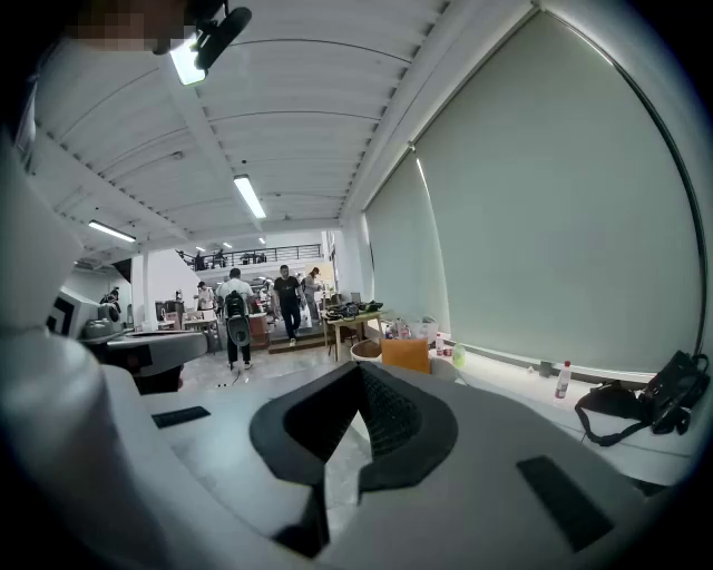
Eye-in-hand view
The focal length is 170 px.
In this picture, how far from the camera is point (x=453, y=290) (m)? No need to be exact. Somewhere near 1.38 m.
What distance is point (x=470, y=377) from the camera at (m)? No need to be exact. 0.95 m or so.
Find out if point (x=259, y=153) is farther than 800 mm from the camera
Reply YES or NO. YES
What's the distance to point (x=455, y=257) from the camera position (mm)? The camera is 1328 mm from point (x=455, y=257).
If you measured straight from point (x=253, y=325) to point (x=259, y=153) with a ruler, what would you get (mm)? It comes to 3243 mm.
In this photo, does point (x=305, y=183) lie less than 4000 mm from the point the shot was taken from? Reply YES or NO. YES
